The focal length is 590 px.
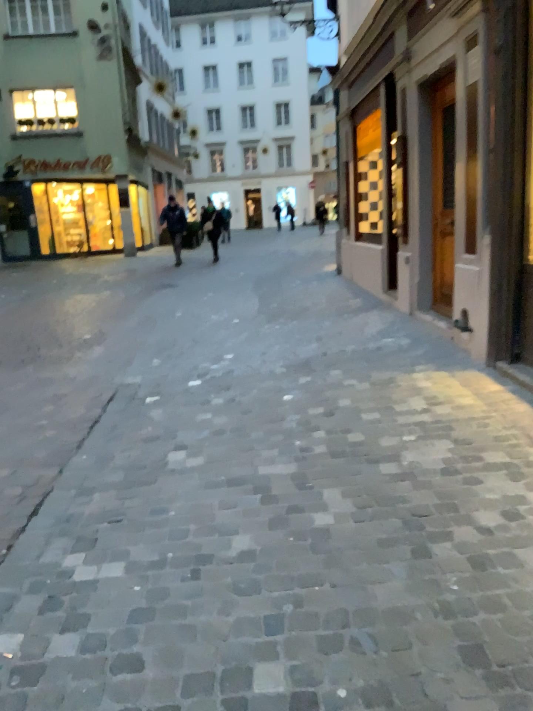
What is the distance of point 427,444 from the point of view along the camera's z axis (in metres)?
3.08

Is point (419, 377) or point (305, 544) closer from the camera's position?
point (305, 544)

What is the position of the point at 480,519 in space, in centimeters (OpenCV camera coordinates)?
(85, 68, 234)

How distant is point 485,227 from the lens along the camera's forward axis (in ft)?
14.0

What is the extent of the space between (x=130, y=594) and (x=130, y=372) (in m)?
2.89

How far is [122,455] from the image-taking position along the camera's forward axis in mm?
3275

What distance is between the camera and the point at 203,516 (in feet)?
8.39

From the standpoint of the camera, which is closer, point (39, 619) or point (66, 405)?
point (39, 619)

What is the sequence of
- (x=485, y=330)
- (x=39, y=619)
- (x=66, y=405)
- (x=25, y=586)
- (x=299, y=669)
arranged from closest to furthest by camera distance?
(x=299, y=669)
(x=39, y=619)
(x=25, y=586)
(x=66, y=405)
(x=485, y=330)

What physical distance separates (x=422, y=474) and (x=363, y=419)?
77 cm

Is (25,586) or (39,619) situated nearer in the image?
(39,619)

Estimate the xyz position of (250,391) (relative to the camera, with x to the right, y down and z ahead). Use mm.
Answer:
(-109, 310, 4188)

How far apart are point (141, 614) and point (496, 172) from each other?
11.9 feet

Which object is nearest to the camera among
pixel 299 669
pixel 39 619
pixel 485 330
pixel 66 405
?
pixel 299 669

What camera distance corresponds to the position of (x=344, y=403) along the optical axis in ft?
12.5

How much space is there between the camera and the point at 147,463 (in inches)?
124

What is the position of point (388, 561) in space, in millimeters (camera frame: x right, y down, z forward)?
(442, 765, 2131)

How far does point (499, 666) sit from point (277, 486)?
51.1 inches

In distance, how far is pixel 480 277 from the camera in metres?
4.36

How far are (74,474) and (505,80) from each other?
11.9ft

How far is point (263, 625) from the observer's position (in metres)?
1.87

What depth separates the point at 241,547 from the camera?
230 cm

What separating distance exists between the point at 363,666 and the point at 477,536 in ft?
2.60
